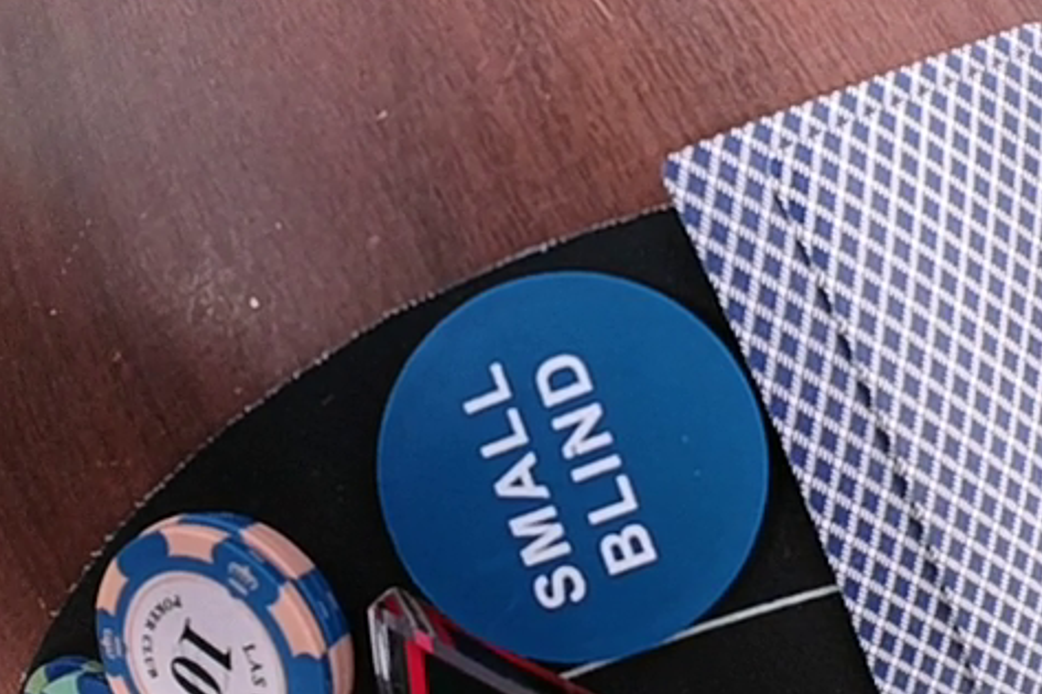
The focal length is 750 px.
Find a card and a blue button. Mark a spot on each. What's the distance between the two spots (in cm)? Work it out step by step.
Card: at (1012, 236), depth ~ 8.6 cm
Blue button: at (576, 452), depth ~ 9.0 cm
Difference in the image plane ~ 6.3 cm
Depth difference = 9.0 - 8.6 = 0.4 cm
Distance = sqrt(difference in the image plane**2 + depth difference**2) = sqrt(6.3**2 + 0.4**2) = 6.3 cm
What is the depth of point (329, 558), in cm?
9.7
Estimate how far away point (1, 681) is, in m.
0.110
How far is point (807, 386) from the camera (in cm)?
8.9
